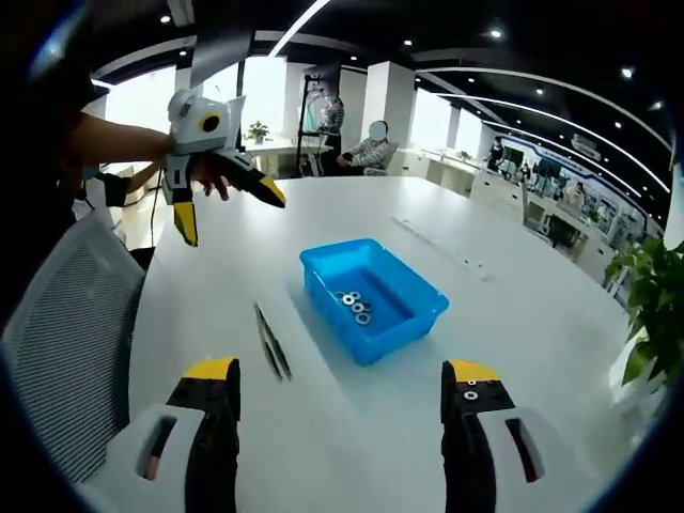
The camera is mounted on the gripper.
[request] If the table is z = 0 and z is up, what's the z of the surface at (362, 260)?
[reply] 1.9 cm
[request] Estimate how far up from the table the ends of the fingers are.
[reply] 9.1 cm
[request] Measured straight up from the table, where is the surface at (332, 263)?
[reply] 2.7 cm
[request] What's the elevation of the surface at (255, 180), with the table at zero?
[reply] 14.2 cm
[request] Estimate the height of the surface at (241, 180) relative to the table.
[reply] 14.3 cm
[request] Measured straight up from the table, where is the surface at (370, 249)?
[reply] 3.8 cm
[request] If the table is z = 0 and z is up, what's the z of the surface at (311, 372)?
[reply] 0.0 cm
